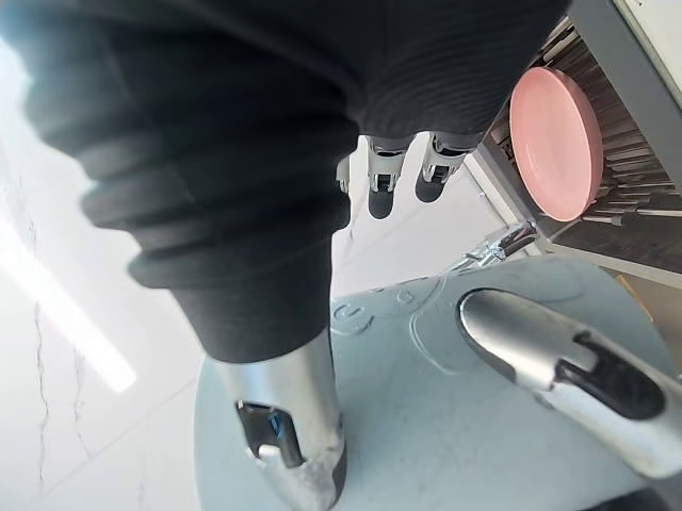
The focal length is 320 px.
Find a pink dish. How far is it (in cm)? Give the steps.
Location: (552, 119)
Opposite edges: (538, 67), (576, 217)
Size in pixels = √((576 − 538)² + (217 − 67)²) = 155 px
Physical size ≈ 18.2 cm
Distance from the camera = focal length × physical size ÷ size in pixels = 320 × 18.2 ÷ 155 = 37.6 cm
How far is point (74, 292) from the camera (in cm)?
58.6
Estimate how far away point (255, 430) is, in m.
0.068
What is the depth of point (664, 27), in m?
0.166
